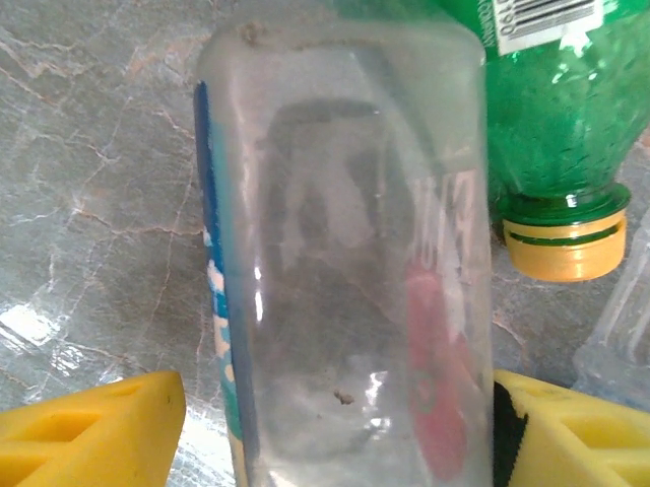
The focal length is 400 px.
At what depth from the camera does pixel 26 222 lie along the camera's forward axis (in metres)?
0.104

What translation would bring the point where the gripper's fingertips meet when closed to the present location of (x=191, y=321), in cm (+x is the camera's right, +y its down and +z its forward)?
(-3.8, -1.3, 2.1)

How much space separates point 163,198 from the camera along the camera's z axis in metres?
0.110

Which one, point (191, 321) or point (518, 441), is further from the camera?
point (191, 321)

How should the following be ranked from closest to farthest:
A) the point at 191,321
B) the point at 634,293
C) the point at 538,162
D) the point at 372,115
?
the point at 372,115, the point at 538,162, the point at 191,321, the point at 634,293

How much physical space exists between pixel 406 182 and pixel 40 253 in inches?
3.85

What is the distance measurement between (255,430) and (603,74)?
0.093 m

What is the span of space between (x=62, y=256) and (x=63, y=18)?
2.39 inches

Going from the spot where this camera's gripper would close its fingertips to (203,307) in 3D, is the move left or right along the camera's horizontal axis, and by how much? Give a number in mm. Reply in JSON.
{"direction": "left", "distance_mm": 35}

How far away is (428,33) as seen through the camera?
0.065 meters

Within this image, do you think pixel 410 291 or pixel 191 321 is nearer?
pixel 410 291

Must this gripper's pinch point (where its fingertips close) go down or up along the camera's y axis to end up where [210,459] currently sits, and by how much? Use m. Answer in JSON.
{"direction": "down", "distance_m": 0.030}

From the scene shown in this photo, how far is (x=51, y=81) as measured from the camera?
0.101 metres

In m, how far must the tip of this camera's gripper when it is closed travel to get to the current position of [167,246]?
0.058

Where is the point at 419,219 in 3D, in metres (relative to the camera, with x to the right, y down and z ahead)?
(0.016, -0.004, 0.066)

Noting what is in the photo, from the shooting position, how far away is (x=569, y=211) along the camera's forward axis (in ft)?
0.333

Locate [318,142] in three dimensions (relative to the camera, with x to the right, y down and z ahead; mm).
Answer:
(0, -16, 63)

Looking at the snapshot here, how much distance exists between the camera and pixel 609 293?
142 millimetres

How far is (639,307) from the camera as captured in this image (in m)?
0.146

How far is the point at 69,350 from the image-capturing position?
0.109 meters

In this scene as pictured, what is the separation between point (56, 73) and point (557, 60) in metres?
0.116

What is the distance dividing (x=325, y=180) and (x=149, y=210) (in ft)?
0.215

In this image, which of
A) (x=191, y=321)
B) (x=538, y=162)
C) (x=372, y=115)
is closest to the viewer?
(x=372, y=115)

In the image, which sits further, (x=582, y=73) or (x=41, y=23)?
(x=41, y=23)

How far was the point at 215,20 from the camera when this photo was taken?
0.107 meters

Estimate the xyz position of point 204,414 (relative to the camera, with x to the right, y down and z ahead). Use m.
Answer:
(-0.034, 0.051, 0.118)

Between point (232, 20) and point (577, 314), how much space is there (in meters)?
0.147
